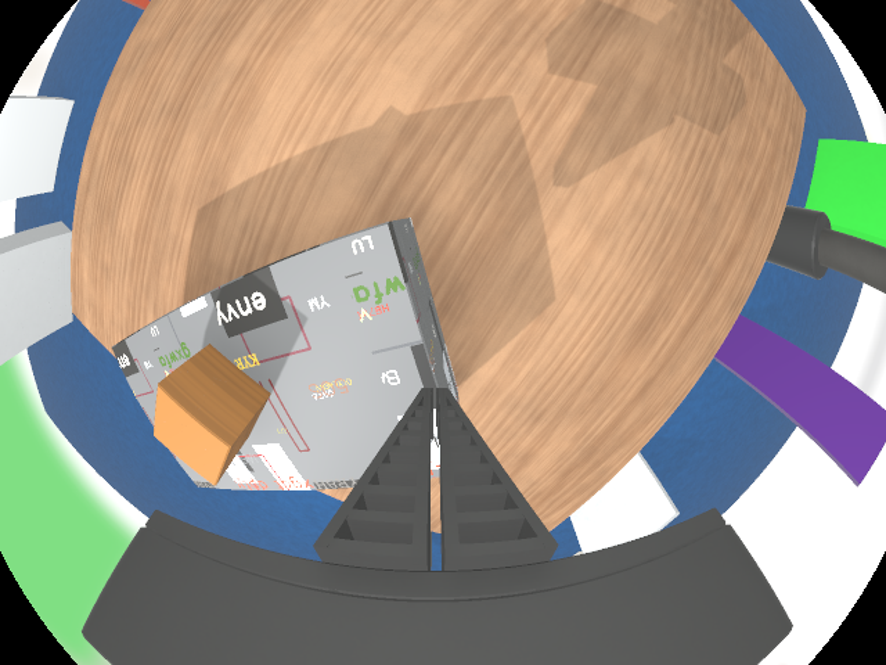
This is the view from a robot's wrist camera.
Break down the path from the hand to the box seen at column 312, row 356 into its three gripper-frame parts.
Left 5.3 cm, up 1.0 cm, forward 1.7 cm.

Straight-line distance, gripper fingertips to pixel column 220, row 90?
26.7 cm.

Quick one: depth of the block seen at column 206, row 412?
9.6 cm.

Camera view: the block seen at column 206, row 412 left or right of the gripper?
Left.

